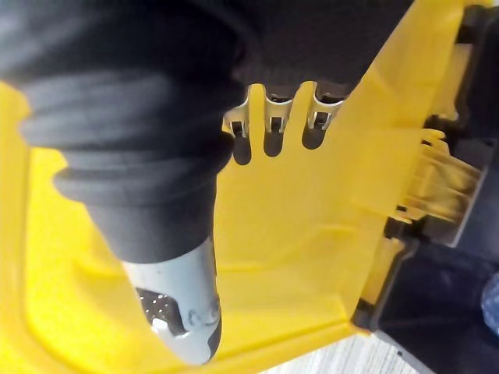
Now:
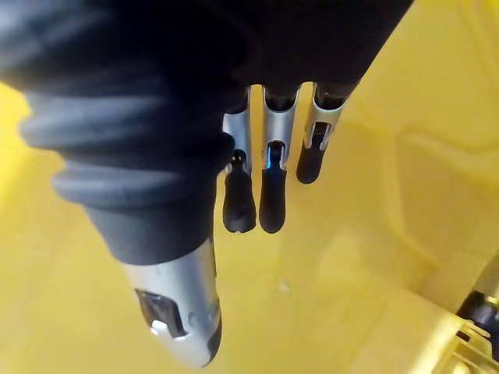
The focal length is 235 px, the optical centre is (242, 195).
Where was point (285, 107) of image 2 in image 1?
on the gripper
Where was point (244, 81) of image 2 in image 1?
on the gripper
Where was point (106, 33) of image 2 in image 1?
on the gripper
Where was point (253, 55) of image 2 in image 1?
on the gripper
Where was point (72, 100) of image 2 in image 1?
on the gripper
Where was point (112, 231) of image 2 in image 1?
on the gripper
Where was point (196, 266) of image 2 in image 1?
on the gripper
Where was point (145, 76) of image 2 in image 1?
on the gripper
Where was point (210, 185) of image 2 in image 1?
on the gripper
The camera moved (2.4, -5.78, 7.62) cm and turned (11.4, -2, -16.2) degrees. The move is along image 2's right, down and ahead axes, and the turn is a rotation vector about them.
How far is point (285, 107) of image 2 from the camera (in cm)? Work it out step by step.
Same point in image 1: it moves with the camera, so can't triangulate
Depth by eye ≈ 10.5 cm
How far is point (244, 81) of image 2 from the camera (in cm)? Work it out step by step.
Same point in image 1: it moves with the camera, so can't triangulate
Depth by eye ≈ 6.0 cm
